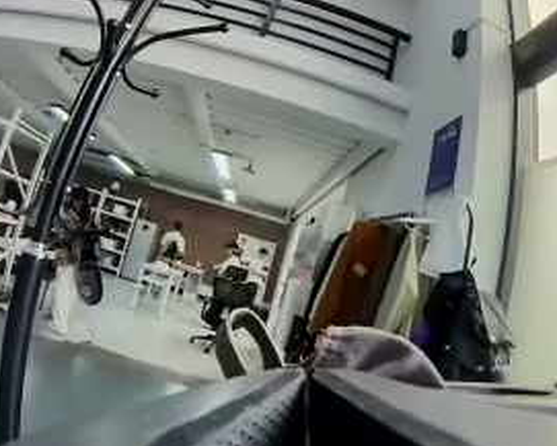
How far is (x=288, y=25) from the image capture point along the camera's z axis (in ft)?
8.905

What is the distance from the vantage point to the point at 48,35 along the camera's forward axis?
2284mm

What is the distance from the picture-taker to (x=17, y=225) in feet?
8.801

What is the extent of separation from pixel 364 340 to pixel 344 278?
150.4 cm

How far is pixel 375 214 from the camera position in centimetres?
268.6

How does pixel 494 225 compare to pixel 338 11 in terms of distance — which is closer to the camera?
pixel 494 225

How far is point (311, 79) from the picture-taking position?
8.121ft

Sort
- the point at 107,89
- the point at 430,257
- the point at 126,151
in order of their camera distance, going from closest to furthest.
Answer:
the point at 107,89 → the point at 430,257 → the point at 126,151

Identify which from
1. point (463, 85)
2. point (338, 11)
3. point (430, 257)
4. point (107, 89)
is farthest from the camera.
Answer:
point (338, 11)

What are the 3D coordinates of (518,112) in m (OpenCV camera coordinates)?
(1.398, -0.648, 1.459)

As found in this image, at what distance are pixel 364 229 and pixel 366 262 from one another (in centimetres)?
18.0

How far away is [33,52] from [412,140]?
3.687 m

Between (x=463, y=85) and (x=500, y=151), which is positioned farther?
(x=463, y=85)

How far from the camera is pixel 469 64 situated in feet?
5.324

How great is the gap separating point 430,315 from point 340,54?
103.13 inches

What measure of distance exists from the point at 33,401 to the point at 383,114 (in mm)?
3284

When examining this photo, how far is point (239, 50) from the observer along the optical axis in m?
2.361

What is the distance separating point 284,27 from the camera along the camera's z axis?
275.4cm

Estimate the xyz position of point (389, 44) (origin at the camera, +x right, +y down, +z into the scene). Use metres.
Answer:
(1.144, -1.881, 2.852)

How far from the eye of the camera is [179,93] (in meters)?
3.340

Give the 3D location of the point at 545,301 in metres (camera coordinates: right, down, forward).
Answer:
(1.254, 0.383, 1.159)

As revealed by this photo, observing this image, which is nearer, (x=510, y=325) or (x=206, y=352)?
(x=510, y=325)

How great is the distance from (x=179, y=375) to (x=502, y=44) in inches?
150.40
